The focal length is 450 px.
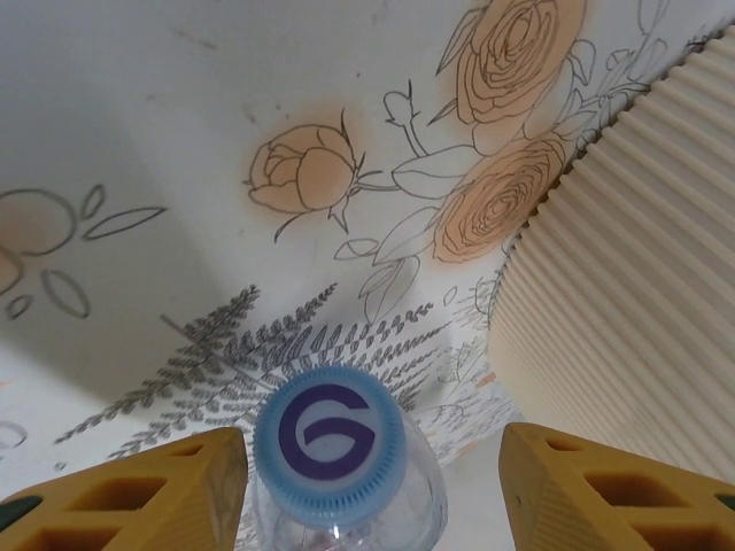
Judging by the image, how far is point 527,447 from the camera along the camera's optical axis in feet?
0.253

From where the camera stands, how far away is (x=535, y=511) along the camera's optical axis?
0.074m

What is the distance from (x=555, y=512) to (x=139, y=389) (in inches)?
3.00

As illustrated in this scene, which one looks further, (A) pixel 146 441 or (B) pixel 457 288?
(B) pixel 457 288

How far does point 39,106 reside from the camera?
4.3cm

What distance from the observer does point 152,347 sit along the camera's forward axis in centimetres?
8.0

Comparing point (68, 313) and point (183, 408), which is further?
point (183, 408)

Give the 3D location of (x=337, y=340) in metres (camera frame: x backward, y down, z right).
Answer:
(-0.117, 0.017, -0.007)

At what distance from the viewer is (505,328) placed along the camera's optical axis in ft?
0.518

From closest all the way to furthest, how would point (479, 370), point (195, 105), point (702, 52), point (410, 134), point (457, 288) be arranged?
point (195, 105)
point (410, 134)
point (702, 52)
point (457, 288)
point (479, 370)

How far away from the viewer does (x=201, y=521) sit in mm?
72

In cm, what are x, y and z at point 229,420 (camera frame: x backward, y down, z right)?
(-12.0, 3.9, -3.6)

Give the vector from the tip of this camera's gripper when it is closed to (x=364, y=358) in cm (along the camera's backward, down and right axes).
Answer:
(-4.3, -1.0, -0.1)

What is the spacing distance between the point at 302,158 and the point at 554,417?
134 mm

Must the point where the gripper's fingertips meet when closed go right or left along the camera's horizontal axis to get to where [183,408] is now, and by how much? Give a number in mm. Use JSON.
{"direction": "left", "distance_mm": 43}

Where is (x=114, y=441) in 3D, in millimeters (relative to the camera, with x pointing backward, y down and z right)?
(-97, 36, -54)

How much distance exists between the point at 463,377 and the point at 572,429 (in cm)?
8.3

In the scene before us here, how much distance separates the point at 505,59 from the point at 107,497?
3.71 inches

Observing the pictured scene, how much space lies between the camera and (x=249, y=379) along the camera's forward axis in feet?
0.355

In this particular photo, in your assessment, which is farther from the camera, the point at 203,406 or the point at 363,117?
the point at 203,406

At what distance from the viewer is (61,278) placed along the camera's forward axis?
0.193 feet

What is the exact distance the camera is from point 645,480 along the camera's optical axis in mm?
68

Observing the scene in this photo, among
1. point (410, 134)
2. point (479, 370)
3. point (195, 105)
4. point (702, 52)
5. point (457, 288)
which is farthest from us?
point (479, 370)

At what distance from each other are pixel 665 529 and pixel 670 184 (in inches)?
2.71

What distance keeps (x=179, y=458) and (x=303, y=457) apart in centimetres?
2.4

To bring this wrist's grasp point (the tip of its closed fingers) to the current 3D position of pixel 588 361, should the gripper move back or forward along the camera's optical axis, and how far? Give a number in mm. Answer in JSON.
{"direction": "forward", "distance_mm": 24}

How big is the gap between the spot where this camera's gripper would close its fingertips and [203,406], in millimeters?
42
